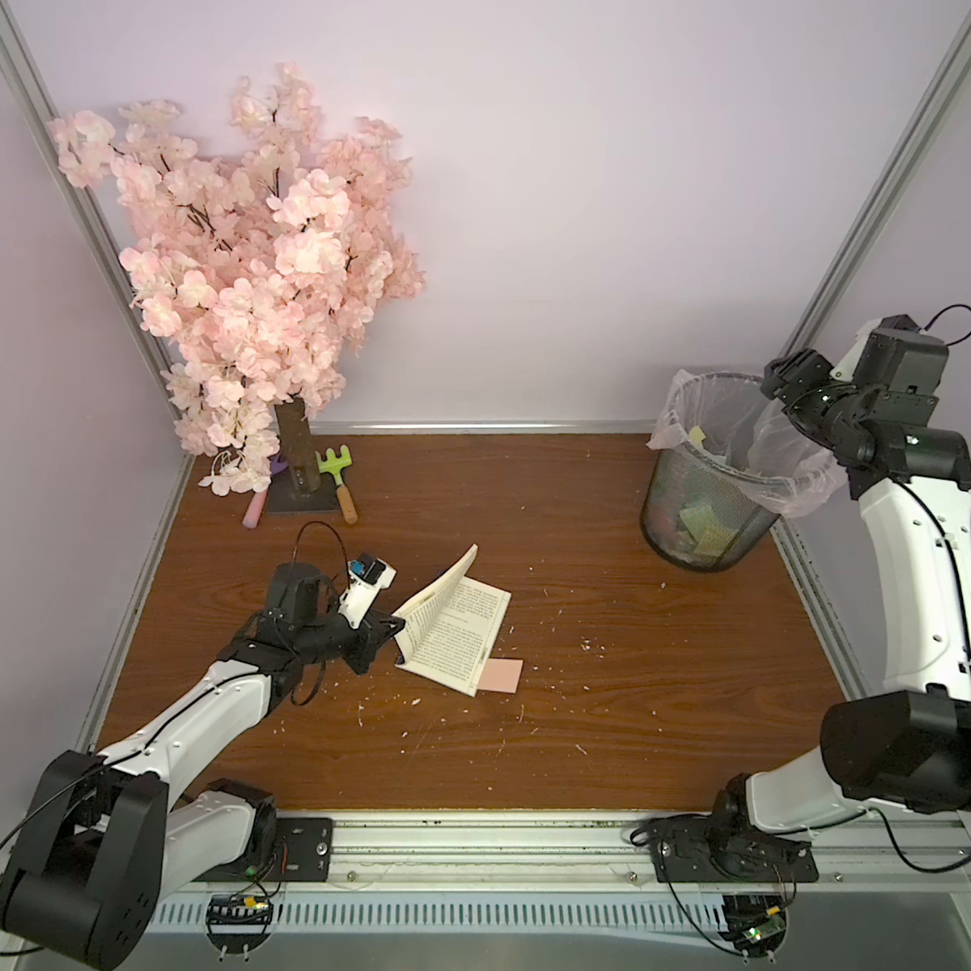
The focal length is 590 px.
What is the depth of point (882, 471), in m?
0.492
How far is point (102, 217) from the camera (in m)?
0.921
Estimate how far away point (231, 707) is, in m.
0.560
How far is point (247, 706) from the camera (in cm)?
58.3
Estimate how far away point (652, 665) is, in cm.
91.3
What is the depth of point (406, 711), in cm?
86.7
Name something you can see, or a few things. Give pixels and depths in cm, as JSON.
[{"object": "purple rake with pink handle", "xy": [251, 519], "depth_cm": 107.4}, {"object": "dark metal tree base plate", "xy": [282, 498], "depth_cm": 112.8}, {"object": "pink artificial cherry blossom tree", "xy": [266, 267], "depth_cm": 66.0}, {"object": "green rake with wooden handle", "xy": [332, 464], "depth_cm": 116.4}, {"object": "black mesh waste bin", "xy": [701, 515], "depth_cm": 94.3}]
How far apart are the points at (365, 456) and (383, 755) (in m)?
0.569
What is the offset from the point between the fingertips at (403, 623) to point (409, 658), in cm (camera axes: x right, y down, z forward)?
0.6, 6.1, 3.5
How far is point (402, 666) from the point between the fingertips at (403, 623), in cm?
9.2
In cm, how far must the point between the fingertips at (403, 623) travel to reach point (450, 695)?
13.8
